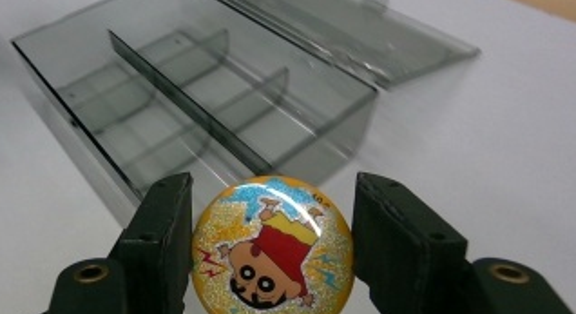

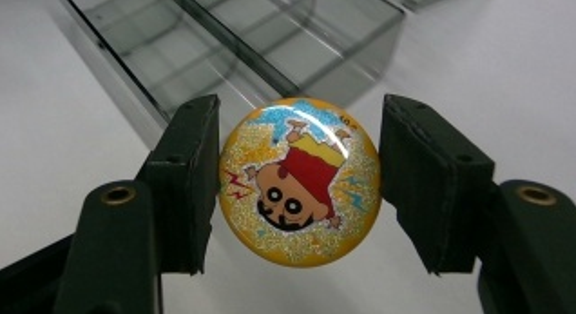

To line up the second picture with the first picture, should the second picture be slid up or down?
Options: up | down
down

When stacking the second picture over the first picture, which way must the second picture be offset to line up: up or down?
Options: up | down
down

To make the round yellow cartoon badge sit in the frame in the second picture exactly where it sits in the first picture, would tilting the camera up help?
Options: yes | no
yes

